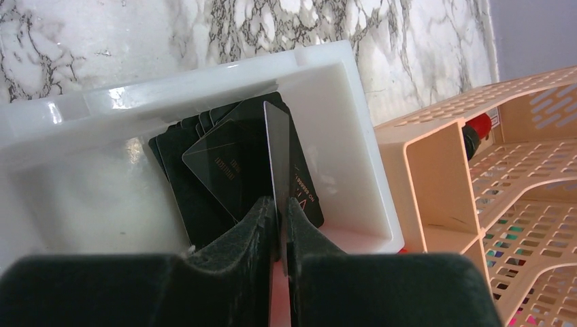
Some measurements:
Is 4.8 cm more than the distance from the fingertips to the white bin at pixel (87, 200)? No
